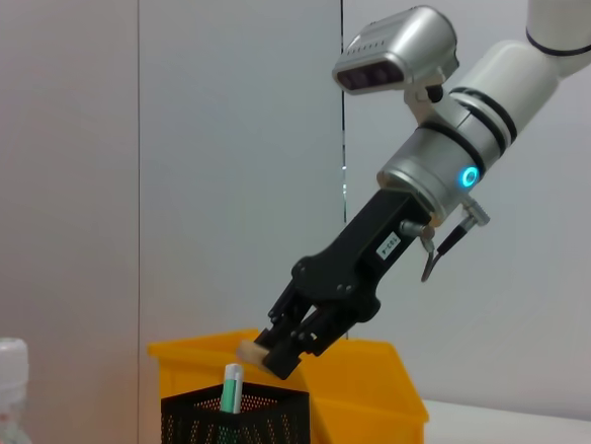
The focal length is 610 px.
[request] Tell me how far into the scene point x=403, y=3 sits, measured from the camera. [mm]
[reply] 936
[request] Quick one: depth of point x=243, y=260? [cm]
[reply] 77.3
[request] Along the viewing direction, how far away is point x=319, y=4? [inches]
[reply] 37.2
